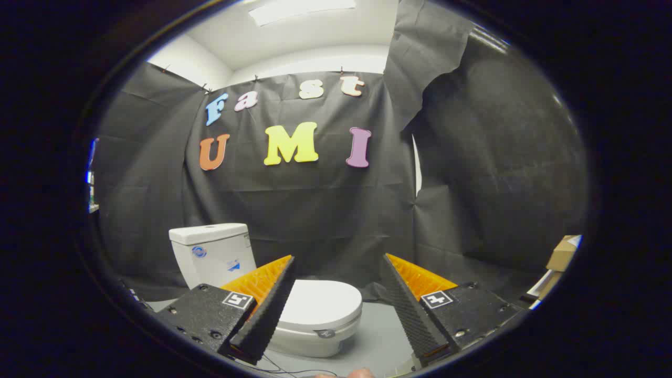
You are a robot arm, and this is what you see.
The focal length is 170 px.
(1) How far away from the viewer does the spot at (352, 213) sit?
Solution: It's roughly 1.193 meters from the lens.
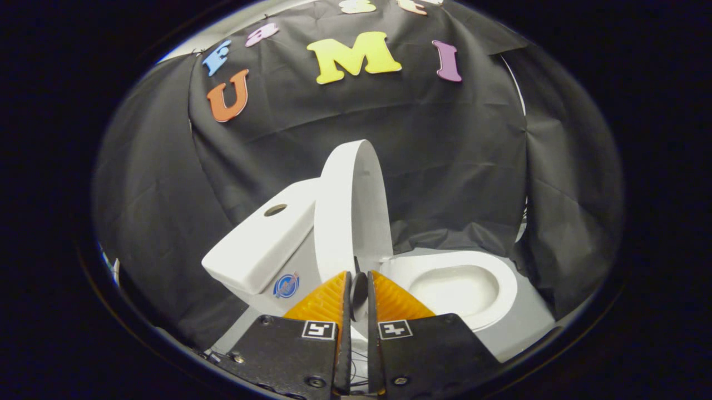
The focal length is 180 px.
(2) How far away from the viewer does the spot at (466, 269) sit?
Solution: It's roughly 0.445 meters from the lens.
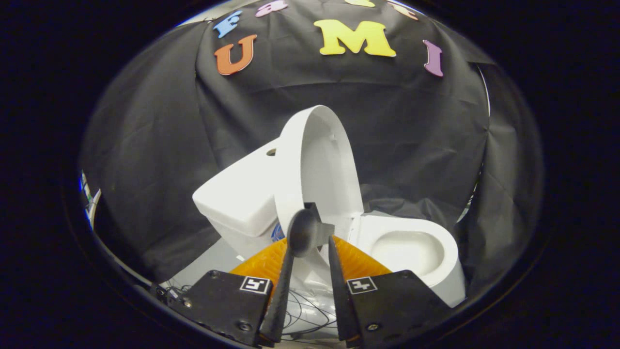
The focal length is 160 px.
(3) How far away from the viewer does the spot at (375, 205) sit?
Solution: It's roughly 1.207 meters from the lens.
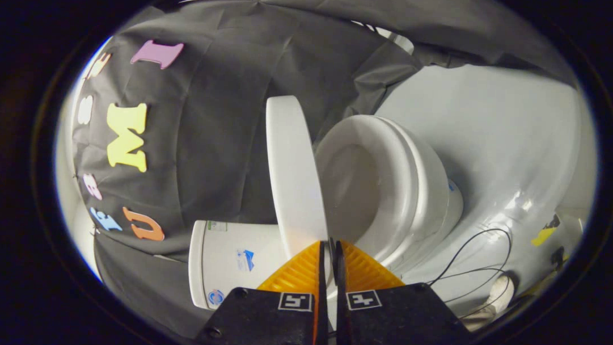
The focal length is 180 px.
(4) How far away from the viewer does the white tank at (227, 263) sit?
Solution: It's roughly 0.423 meters from the lens.
